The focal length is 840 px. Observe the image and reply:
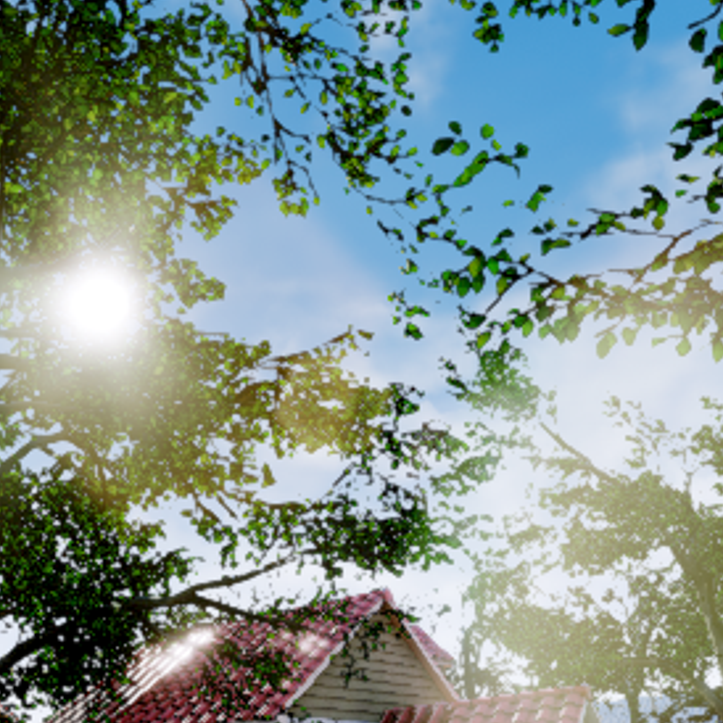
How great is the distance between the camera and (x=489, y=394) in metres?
20.4

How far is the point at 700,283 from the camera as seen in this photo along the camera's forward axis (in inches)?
192

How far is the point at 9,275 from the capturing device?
1008cm

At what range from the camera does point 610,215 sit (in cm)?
417

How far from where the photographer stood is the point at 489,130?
4204 millimetres

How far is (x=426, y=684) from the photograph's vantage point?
2209 cm

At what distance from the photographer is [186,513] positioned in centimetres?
868

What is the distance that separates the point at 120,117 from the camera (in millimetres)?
19232

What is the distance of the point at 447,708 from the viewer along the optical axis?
19151mm
